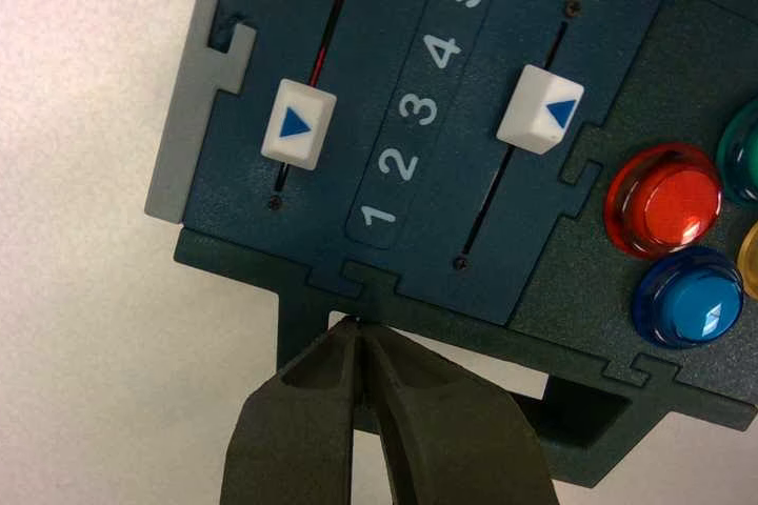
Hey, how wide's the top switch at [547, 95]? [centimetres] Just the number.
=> 1.5
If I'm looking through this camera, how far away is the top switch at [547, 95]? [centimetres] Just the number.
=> 10.6
